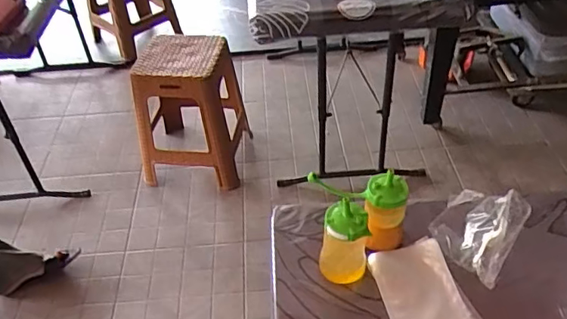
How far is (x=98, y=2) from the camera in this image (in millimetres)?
2427

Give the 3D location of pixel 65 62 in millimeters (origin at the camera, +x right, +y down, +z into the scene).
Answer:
(-994, -443, 2436)

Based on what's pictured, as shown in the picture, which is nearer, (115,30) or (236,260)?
(236,260)

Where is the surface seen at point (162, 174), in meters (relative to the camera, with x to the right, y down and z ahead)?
(-0.465, 0.056, 2.046)

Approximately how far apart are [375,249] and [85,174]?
1460 millimetres

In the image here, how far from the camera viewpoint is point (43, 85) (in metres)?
2.462

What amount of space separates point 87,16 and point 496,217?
2214 mm

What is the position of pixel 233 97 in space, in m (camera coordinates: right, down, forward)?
(-0.189, -0.236, 2.043)

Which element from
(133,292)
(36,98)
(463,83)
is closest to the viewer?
(133,292)

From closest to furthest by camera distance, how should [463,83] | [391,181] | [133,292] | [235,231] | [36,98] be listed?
[391,181] → [133,292] → [235,231] → [463,83] → [36,98]

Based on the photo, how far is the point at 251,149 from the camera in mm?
2137

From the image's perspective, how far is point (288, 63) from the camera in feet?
8.423

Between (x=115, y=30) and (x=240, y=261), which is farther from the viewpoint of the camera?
(x=115, y=30)

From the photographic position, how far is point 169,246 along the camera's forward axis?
1.762m

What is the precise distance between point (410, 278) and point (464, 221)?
15.1 cm

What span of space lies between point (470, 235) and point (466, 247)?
1.04 inches

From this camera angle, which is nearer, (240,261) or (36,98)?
(240,261)

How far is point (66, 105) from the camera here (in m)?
2.406

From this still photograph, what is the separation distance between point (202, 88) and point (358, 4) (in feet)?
1.728

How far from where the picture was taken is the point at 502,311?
0.743 metres

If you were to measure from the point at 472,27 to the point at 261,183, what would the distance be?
3.491 feet

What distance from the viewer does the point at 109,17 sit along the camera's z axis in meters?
2.451

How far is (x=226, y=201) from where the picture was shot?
1.929m
